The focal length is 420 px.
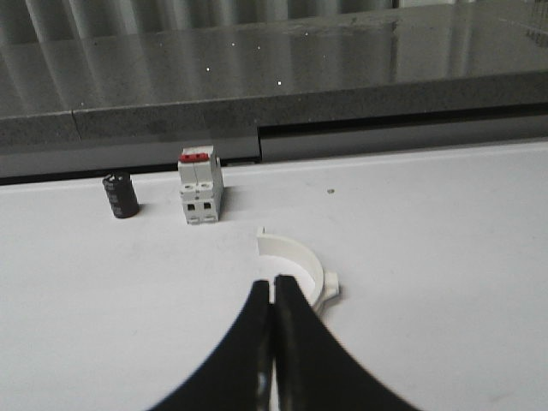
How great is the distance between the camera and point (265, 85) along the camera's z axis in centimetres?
56.3

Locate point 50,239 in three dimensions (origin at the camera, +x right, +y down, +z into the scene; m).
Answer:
(-0.241, 0.048, 0.466)

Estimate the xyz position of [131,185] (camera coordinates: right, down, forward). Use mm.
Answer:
(-159, -12, 480)

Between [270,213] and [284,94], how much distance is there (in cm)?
15.5

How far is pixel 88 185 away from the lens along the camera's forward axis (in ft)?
1.87

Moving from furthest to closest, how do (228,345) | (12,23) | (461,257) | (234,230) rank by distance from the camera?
(12,23) > (234,230) > (461,257) > (228,345)

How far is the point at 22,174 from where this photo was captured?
601mm

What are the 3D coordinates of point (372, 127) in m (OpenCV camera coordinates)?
(0.136, -0.092, 0.565)

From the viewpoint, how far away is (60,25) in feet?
4.08

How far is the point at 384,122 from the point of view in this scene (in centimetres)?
56.6

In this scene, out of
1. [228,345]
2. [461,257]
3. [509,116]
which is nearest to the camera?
[228,345]

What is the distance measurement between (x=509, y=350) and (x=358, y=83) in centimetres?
34.9

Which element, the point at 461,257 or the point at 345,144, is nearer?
the point at 461,257

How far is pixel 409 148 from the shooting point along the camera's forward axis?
57.5 centimetres

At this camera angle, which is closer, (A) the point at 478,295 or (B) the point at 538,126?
(A) the point at 478,295

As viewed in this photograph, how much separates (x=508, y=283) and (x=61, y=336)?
363mm

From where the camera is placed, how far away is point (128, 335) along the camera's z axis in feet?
1.10

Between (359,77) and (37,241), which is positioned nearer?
(37,241)

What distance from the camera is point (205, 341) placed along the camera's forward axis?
324mm

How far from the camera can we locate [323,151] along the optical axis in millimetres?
578

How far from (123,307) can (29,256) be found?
15.1cm

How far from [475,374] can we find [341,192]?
255mm

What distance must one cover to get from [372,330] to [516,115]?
397 millimetres
